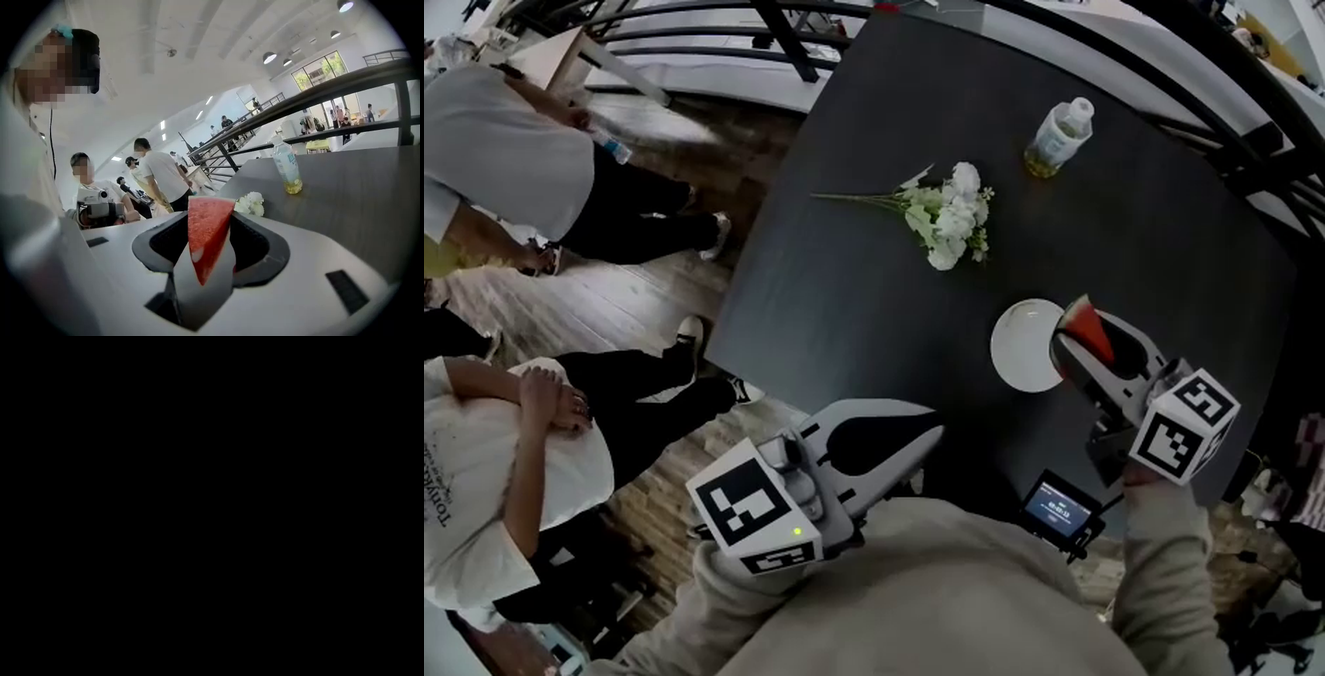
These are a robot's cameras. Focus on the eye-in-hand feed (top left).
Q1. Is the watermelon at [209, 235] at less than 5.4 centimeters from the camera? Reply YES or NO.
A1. NO

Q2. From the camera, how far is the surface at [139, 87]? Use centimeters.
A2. 181.7 centimeters

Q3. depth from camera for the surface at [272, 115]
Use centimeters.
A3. 46.6 centimeters

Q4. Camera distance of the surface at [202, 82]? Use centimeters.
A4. 261.2 centimeters

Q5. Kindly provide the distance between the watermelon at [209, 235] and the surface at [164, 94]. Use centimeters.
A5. 311.0 centimeters

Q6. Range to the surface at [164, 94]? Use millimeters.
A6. 2185 millimeters

